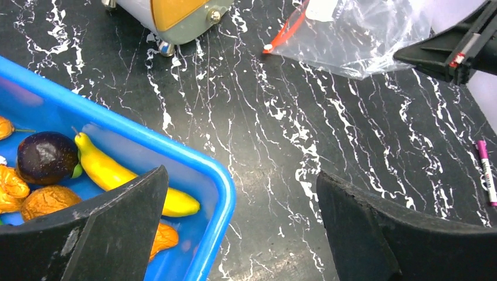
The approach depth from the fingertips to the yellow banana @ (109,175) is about 8.2cm.
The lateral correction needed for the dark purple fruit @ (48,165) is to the left.
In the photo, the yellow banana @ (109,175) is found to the left of the gripper.
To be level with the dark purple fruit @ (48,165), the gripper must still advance 7.5cm.
